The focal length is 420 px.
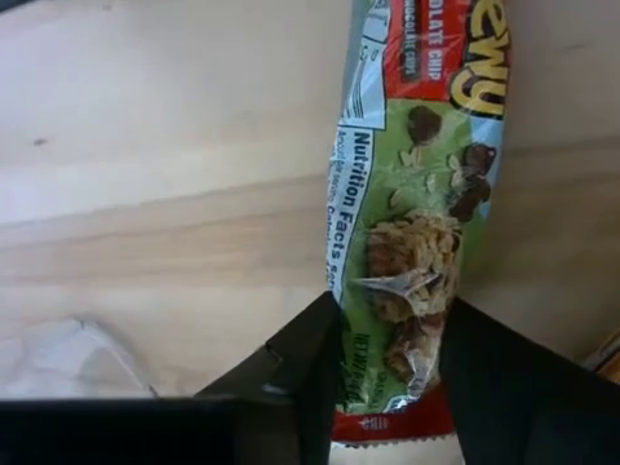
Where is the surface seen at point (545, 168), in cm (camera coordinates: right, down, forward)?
(5.3, -1.4, 8.8)

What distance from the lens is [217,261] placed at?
134 millimetres

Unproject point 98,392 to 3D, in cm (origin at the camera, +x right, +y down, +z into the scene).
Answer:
(-8.4, 6.4, 17.5)

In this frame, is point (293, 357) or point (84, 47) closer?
point (293, 357)

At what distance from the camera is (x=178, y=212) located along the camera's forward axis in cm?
13.5

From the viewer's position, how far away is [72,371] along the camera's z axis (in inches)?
7.05

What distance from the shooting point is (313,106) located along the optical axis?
108 mm

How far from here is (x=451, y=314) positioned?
8.8cm

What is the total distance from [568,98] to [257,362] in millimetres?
82

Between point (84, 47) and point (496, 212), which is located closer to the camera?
point (496, 212)

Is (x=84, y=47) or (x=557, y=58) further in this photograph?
(x=84, y=47)

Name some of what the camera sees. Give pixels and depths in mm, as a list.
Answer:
- green-wrapped granola bar [415,194]: 83 mm

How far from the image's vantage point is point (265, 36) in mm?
109

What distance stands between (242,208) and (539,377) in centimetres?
9.0

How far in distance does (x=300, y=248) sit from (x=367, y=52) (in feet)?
0.186

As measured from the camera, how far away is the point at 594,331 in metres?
0.091

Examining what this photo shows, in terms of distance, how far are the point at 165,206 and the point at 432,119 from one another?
90mm

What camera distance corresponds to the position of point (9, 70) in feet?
0.499
